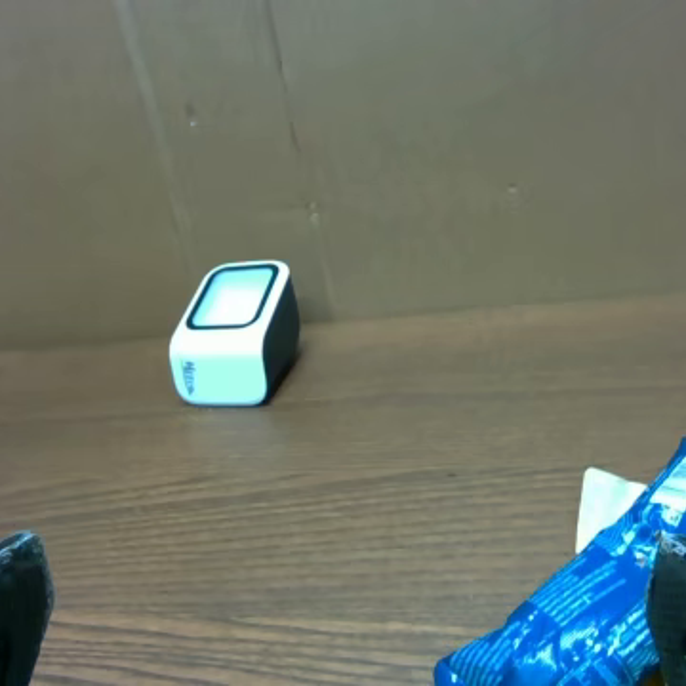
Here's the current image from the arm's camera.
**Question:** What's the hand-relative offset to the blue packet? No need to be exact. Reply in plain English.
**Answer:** You'd move 9 cm right, 14 cm down and 10 cm forward.

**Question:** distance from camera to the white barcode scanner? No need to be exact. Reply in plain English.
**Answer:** About 51 cm from the camera.

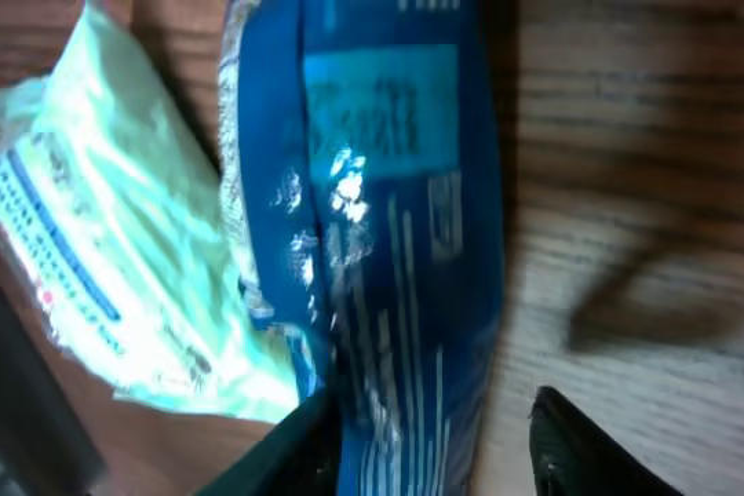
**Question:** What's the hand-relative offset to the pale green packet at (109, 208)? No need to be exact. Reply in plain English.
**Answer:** You'd move 8 cm left, 3 cm up and 3 cm forward.

